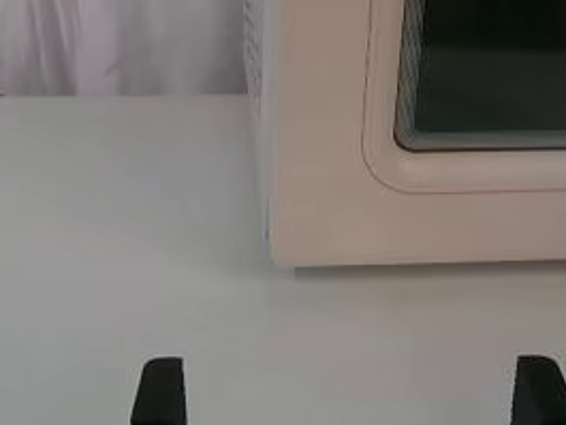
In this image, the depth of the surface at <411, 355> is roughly 0.37 meters.
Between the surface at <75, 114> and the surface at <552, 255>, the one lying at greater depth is the surface at <75, 114>.
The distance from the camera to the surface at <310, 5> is 0.33 meters.
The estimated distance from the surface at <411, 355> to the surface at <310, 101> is 0.12 meters.
